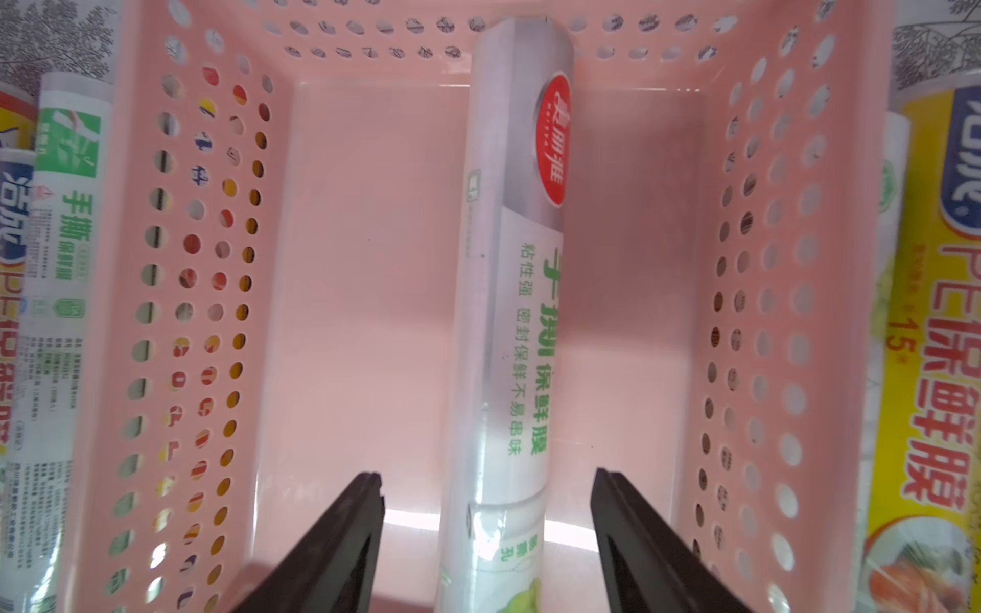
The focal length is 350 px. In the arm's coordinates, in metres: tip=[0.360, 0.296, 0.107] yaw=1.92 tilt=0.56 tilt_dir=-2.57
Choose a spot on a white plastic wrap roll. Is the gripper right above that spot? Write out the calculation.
White plastic wrap roll: pixel (509, 265)
Going straight down, the gripper lands at: (500, 446)
Error right in the image ≈ 0.003 m
Error up in the image ≈ 0.068 m
Image right, in the arm's axes = (cos(yaw), sin(yaw)) = (cos(1.92), sin(1.92)) = (-0.342, 0.940)
Image up, in the arm's axes = (-sin(yaw), cos(yaw)) = (-0.940, -0.342)
Move = error right · image right + error up · image up = 0.003 · (-0.342, 0.940) + 0.068 · (-0.940, -0.342) = (-0.065, -0.020) m
Target = tip + move = (0.360, 0.296) + (-0.065, -0.020) = (0.295, 0.276) m
Length of the move = √((-0.065)² + (-0.020)²) = 0.068 m
Lined up (within 0.02 m)? 0.068 ≥ 0.02, so no
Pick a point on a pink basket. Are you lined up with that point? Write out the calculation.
Pink basket: pixel (770, 265)
Going straight down, the gripper lands at: (500, 446)
Error right in the image ≈ 0.101 m
Error up in the image ≈ 0.067 m
Image right, in the arm's axes = (cos(yaw), sin(yaw)) = (cos(1.92), sin(1.92)) = (-0.342, 0.940)
Image up, in the arm's axes = (-sin(yaw), cos(yaw)) = (-0.940, -0.342)
Move = error right · image right + error up · image up = 0.101 · (-0.342, 0.940) + 0.067 · (-0.940, -0.342) = (-0.098, 0.072) m
Target = tip + move = (0.360, 0.296) + (-0.098, 0.072) = (0.262, 0.368) m
Length of the move = √((-0.098)² + 0.072²) = 0.122 m
Lined up (within 0.02 m)? 0.122 ≥ 0.02, so no
